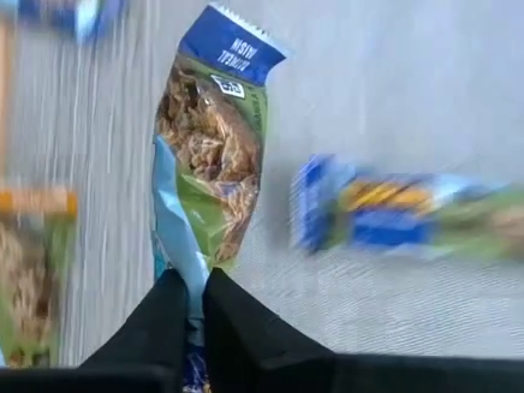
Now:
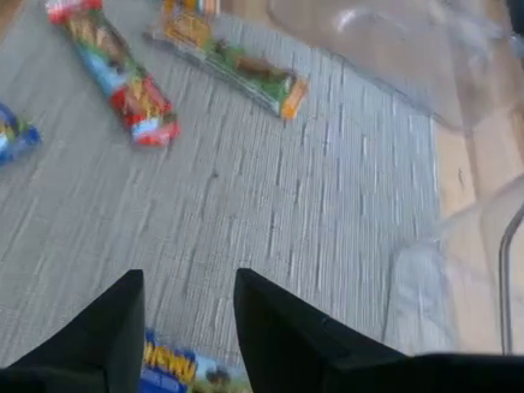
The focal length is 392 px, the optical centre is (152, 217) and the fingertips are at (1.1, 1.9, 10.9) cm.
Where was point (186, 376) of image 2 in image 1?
[427, 206]
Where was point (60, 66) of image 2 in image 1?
out of view
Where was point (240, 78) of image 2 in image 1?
out of view
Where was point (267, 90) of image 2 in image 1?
out of view
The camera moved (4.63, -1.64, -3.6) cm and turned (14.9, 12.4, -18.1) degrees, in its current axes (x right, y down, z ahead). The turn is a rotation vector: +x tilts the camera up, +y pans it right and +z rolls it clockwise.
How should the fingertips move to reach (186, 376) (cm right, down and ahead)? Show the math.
In image 1: (427, 206)
Lens distortion: small
Corrected for the turn = (427, 206) rotated by (-14.9, -12.4, 18.1) degrees = (302, 373)
Parallax in x = 302 - 186 = 116 px
Pixels from centre = 302 - 152 = 150 px
Depth = (focal length * move right - pixels from centre * move ahead) / parallax = (392 * 4.63 - 150 * (-3.6)) / 116 = (1814.96 - (-540)) / 116 = 2354.96 / 116 = 20.3 cm
Right of the camera = (x - centre x) * depth / focal length = (186 - 152) * 20.3 / 392 = 1.8 cm
Down from the camera = (y - centre y) * depth / focal length = (376 - 217) * 20.3 / 392 = 8.2 cm
From the fingertips = (right, down, depth) - fingertips = (1.8, 8.2, 20.3) - (1.1, 1.9, 10.9) = (0.7, 6.3, 9.4) cm
Would closing now pinch that exact spot? no
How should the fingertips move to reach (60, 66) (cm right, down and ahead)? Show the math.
In image 1: out of view, so can't triangulate
Depth: about 28.4 cm
Right of the camera = (x - centre x) * depth / focal length = (60 - 152) * 28.4 / 392 = -6.7 cm
Down from the camera = (y - centre y) * depth / focal length = (66 - 217) * 28.4 / 392 = -10.9 cm
From the fingertips = (right, down, depth) - fingertips = (-6.7, -10.9, 28.4) - (1.1, 1.9, 10.9) = (-7.8, -12.8, 17.5) cm
Would closing now pinch that exact spot? no
